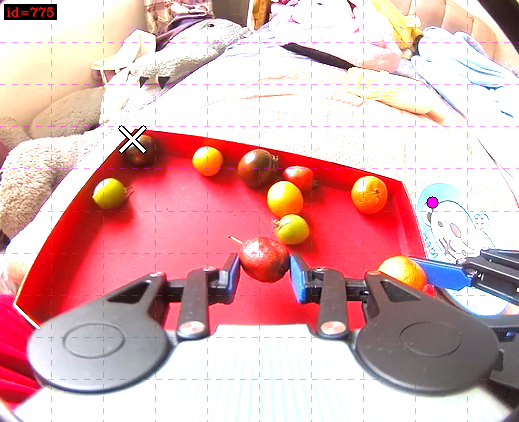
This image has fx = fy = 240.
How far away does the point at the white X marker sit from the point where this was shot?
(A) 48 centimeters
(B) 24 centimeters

(B) 24 centimeters

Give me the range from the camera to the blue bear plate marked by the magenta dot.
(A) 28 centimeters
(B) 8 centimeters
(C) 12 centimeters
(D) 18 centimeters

(A) 28 centimeters

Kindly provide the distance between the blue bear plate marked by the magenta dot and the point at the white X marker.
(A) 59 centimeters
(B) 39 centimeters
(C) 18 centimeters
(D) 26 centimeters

(B) 39 centimeters

